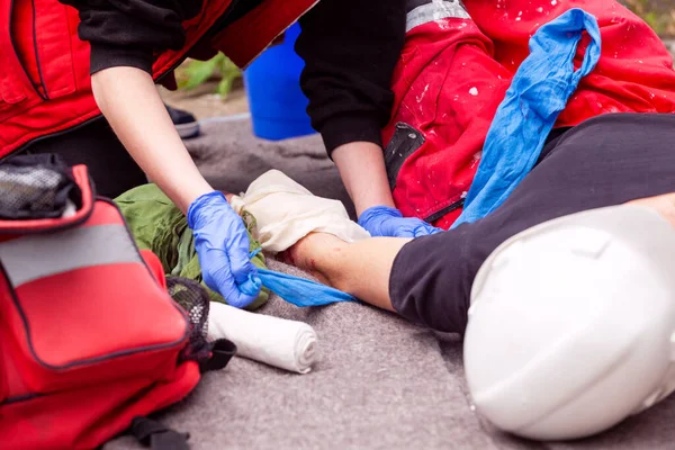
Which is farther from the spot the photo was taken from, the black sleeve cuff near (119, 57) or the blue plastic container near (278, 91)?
In this photo, of the black sleeve cuff near (119, 57) and the blue plastic container near (278, 91), the more distant one is the blue plastic container.
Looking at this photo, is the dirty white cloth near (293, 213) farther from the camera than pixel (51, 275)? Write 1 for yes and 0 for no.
1
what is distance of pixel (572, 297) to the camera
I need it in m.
Judging by eye, pixel (572, 297) is 1.29 m from the camera.
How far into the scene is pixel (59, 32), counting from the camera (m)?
From the lens, pixel (59, 32) is about 1.89 m away.
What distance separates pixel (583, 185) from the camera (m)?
Pixel (583, 185) lies at roughly 1.50 m from the camera.
